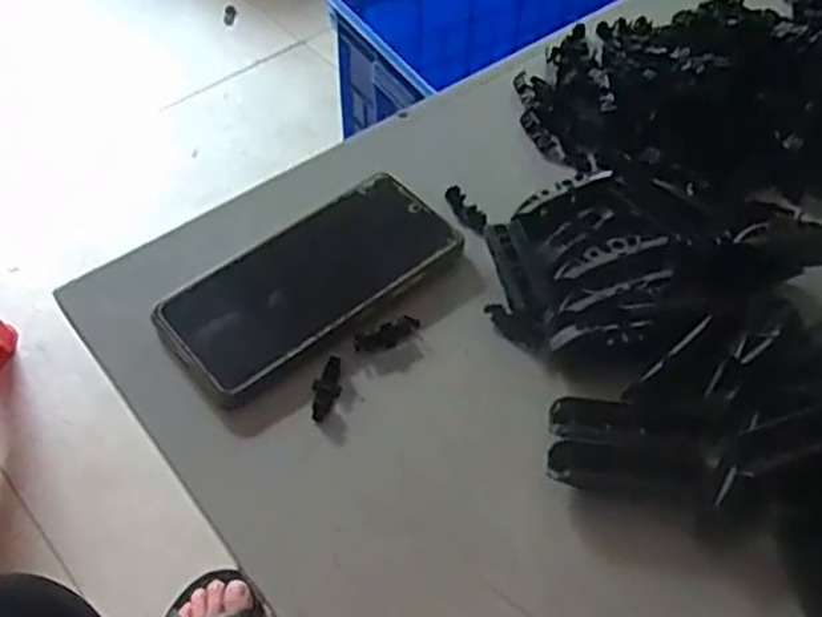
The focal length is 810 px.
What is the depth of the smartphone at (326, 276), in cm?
44.7
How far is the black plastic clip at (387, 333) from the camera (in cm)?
43.5
